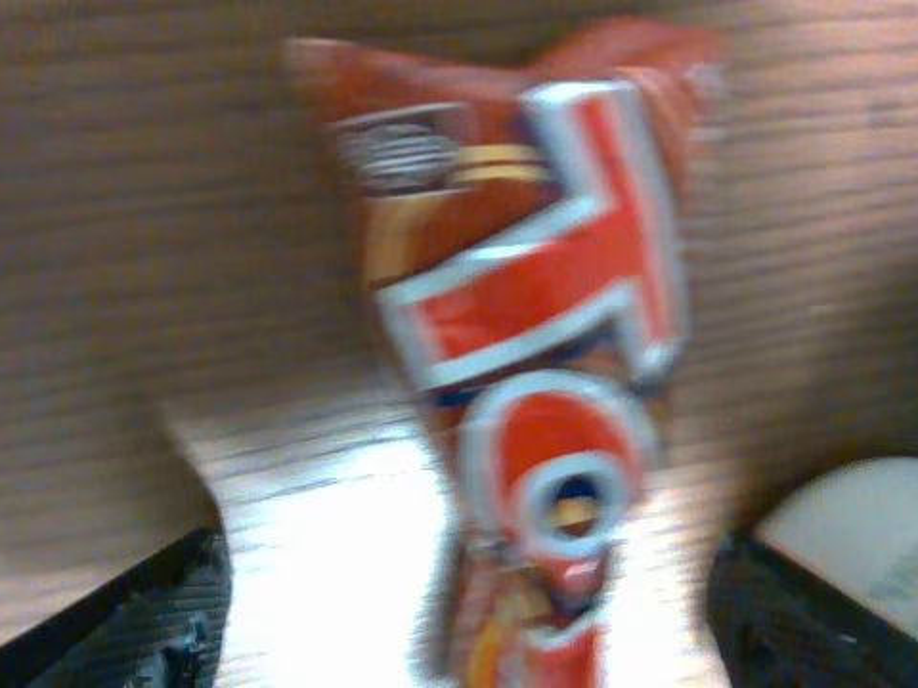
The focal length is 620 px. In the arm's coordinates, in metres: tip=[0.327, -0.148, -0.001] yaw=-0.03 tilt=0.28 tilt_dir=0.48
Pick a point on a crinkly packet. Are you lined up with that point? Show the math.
Crinkly packet: pixel (521, 169)
Spot straight below the gripper: (448, 539)
Error right in the picture ≈ 0.004 m
Error up in the picture ≈ 0.059 m
Picture right, in the arm's axes = (cos(yaw), sin(yaw)) = (cos(-0.03), sin(-0.03)) = (1.000, -0.030)
Picture up, in the arm's axes = (-sin(yaw), cos(yaw)) = (0.030, 1.000)
Move = error right * picture right + error up * picture up = 0.004 * (1.000, -0.030) + 0.059 * (0.030, 1.000) = (0.006, 0.059) m
New position = tip + move = (0.327, -0.148) + (0.006, 0.059) = (0.333, -0.089) m
Distance to move = sqrt(0.006^2 + 0.059^2) = 0.059 m
Lined up (within 0.02 m)? 0.059 >= 0.02, so no
